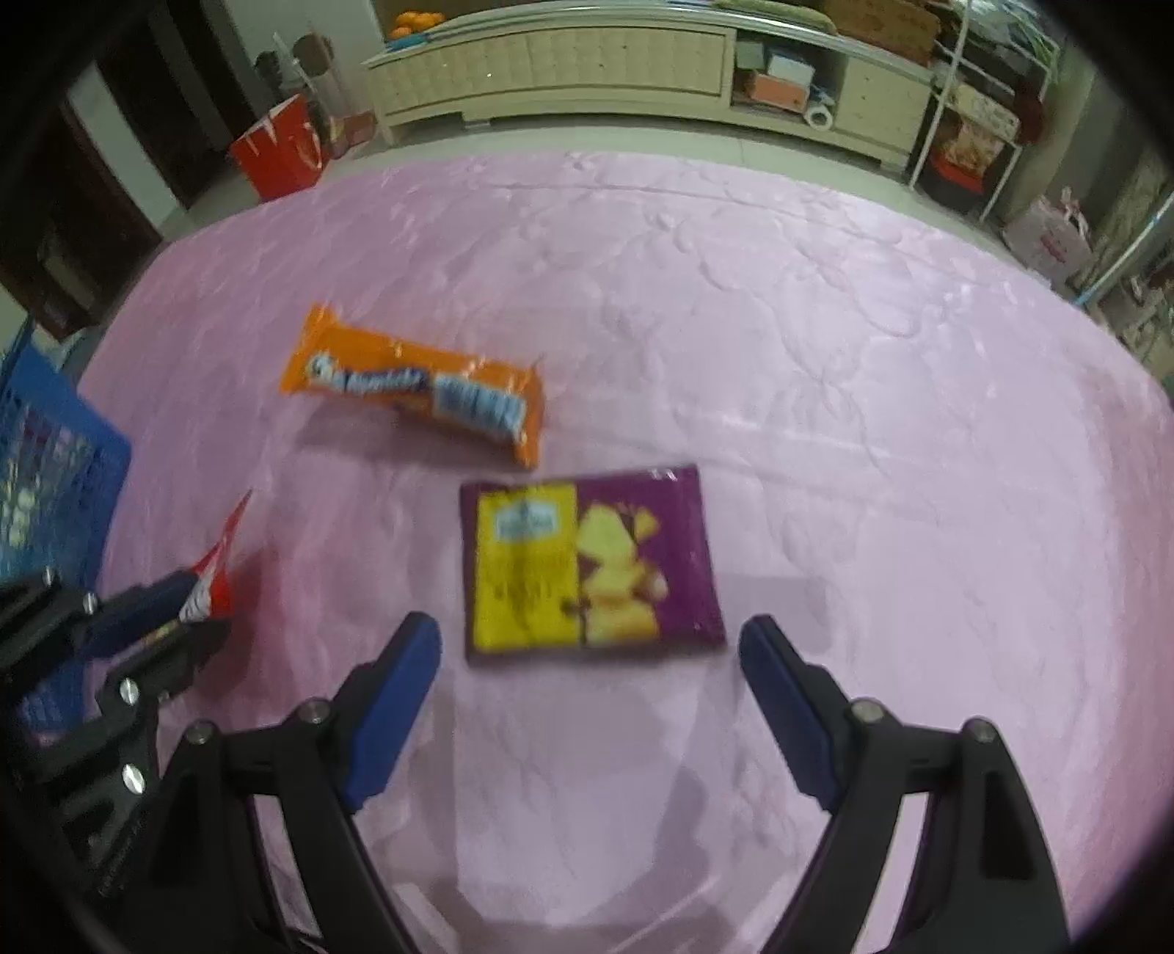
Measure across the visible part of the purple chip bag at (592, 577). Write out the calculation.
Real size ≈ 4.8 cm
Edges: (588, 477), (596, 648)
Apparent size = √((596 - 588)² + (648 - 477)²) = 171 px
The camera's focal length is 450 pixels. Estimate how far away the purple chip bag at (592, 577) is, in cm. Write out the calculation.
Distance from the camera = focal length · real size / apparent size = 450 · 4.8 / 171 = 12.6 cm
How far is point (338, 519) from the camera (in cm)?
14.4
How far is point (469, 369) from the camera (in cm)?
13.1
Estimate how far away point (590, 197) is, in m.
0.195
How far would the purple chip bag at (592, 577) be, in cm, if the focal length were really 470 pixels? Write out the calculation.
Distance from the camera = focal length · real size / apparent size = 470 · 4.8 / 171 = 13.2 cm
